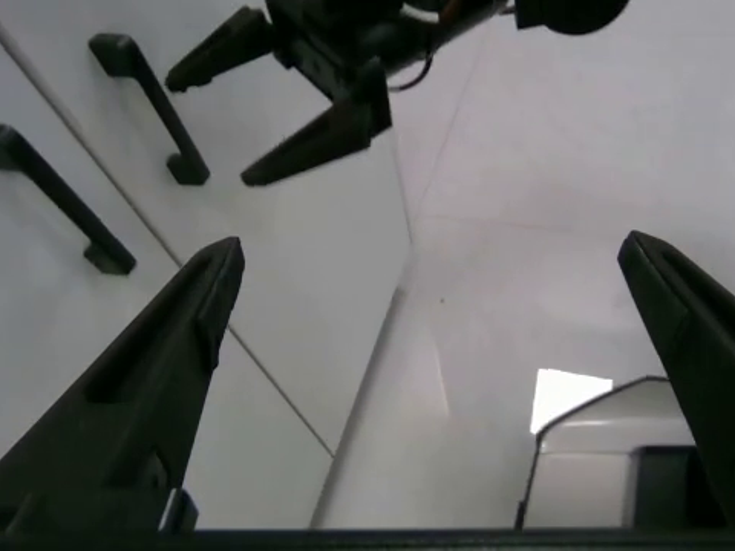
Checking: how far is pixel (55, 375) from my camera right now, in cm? 30.1
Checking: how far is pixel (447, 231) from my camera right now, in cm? 98.9
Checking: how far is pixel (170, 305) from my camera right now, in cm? 10.2
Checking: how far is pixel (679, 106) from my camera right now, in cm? 109.3
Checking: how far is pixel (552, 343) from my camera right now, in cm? 82.1
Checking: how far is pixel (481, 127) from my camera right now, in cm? 115.3
